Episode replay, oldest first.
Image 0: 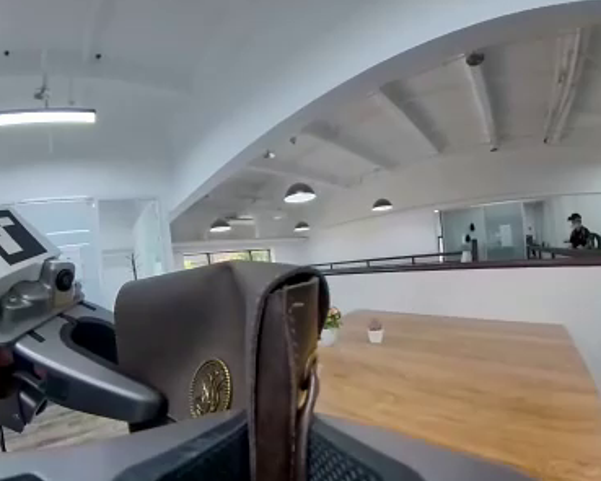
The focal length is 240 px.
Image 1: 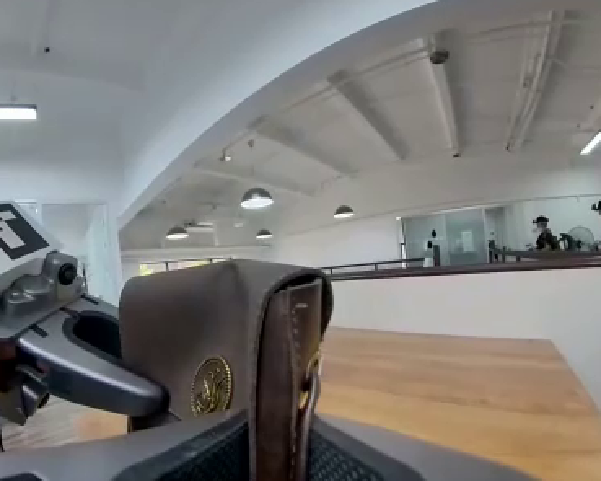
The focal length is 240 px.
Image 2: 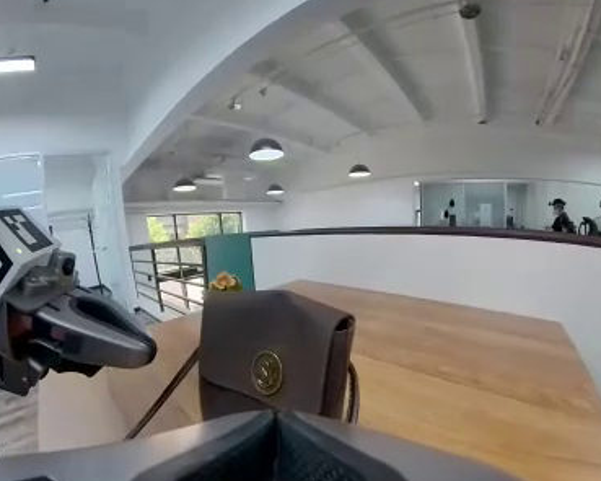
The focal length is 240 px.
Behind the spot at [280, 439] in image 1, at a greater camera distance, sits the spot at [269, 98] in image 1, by five feet.
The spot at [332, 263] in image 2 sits four feet from the camera.
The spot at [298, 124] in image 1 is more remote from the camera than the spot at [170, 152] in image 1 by seven feet.
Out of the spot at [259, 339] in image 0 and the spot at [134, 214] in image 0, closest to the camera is the spot at [259, 339] in image 0.
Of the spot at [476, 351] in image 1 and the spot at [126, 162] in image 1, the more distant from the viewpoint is the spot at [126, 162] in image 1.
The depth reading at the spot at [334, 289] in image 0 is five feet.
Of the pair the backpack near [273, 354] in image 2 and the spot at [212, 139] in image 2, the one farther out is the spot at [212, 139] in image 2.
